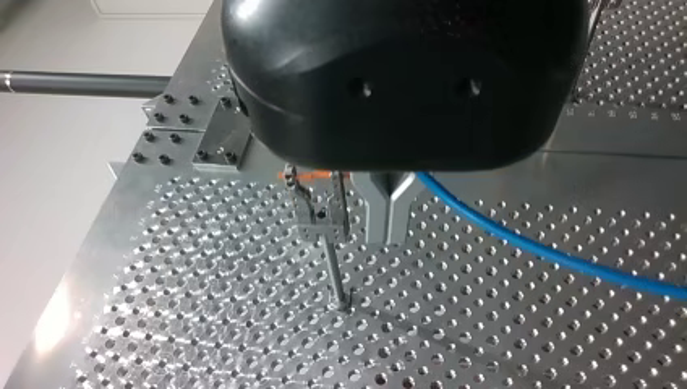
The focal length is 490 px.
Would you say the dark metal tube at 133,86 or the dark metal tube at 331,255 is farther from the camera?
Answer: dark metal tube at 133,86
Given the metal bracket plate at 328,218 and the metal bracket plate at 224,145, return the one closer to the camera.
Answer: metal bracket plate at 328,218
